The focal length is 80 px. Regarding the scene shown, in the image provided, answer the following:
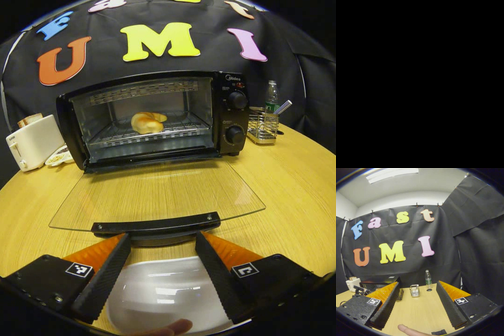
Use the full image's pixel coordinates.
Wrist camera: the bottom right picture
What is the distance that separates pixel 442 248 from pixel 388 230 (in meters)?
0.87

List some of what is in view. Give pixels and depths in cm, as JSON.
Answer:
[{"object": "square marker", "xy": [461, 301], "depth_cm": 6.4}]

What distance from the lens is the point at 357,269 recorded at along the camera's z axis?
0.80 m

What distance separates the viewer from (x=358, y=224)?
0.92 meters

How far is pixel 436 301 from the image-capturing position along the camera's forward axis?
0.43 meters

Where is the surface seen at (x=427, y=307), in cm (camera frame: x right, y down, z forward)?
(5.8, 41.7, 36.6)

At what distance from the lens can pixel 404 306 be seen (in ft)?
1.28

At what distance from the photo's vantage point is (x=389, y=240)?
1.00 m

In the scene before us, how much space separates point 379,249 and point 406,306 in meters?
0.88

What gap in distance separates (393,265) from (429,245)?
0.57 meters

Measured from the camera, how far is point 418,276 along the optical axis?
0.93 m

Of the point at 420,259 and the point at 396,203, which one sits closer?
the point at 420,259

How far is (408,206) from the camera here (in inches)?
46.05

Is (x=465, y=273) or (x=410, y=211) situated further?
(x=410, y=211)

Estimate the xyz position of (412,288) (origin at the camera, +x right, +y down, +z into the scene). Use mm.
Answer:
(-66, 373, 609)

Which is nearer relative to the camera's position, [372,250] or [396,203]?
[372,250]

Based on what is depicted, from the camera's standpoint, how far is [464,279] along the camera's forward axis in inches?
34.73

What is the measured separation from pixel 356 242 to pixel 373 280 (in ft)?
2.81
